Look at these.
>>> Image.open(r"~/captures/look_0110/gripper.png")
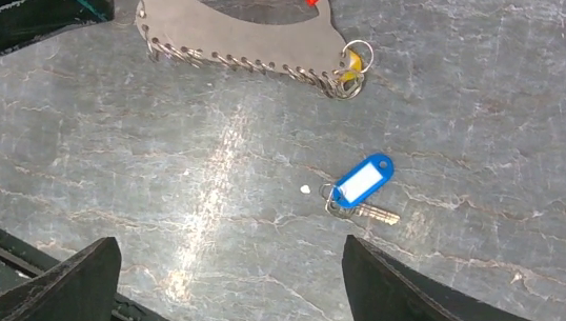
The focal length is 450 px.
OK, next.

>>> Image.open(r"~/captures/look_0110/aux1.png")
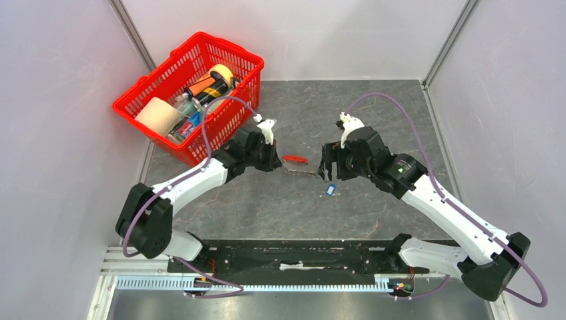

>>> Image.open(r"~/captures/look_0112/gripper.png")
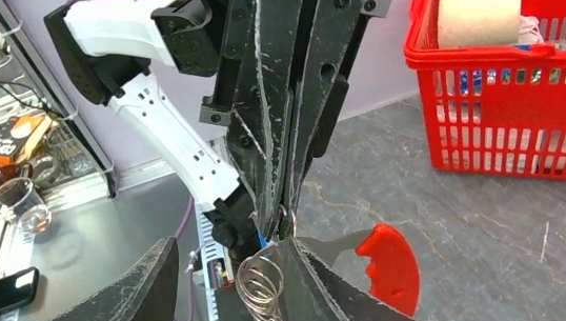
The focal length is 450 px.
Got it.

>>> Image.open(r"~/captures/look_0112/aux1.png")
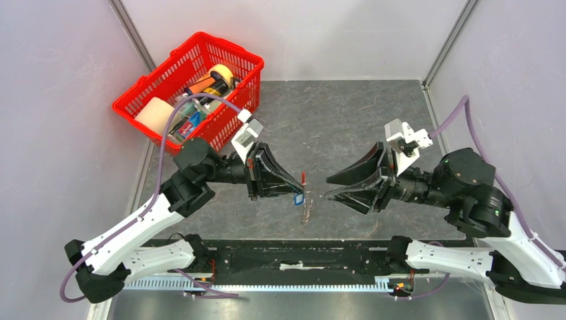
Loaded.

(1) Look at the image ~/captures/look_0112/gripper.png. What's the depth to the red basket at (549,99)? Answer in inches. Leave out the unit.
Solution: 23.1
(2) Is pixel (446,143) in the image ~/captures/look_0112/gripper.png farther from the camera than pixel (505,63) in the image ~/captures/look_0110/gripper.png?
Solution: Yes.
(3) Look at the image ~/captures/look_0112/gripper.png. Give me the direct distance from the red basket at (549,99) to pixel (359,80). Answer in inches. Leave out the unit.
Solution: 15.7
